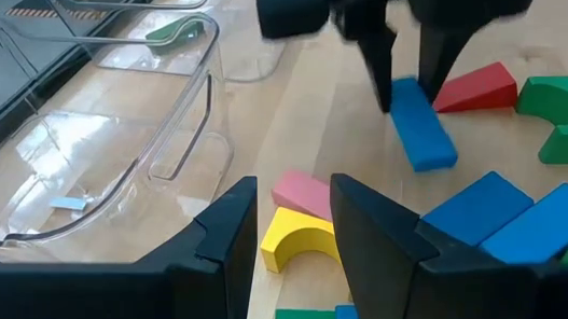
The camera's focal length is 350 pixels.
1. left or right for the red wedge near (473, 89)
right
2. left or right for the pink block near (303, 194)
right
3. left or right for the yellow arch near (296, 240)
right
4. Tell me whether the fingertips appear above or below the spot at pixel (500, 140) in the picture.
below
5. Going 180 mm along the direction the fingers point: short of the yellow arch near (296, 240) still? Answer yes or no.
no
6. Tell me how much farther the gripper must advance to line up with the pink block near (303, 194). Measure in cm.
10.5
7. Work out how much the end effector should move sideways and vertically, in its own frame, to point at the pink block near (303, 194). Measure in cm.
right 1.8 / down 5.8
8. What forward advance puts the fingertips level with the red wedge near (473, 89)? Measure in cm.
17.6
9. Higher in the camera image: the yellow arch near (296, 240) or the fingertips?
the fingertips
